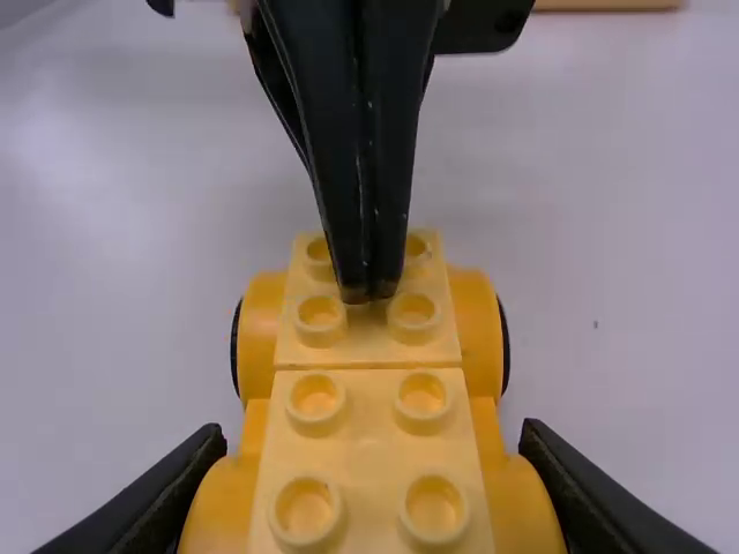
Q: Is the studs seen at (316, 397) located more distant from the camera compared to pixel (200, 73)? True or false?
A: false
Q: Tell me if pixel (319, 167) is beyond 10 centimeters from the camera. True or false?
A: false
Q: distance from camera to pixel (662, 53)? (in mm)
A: Close to 292 millimeters.
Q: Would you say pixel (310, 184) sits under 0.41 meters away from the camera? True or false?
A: true
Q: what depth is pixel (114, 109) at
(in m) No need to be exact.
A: Pixel (114, 109) sits about 0.25 meters away.
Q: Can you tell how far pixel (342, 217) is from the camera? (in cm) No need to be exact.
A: 7 centimeters from the camera.
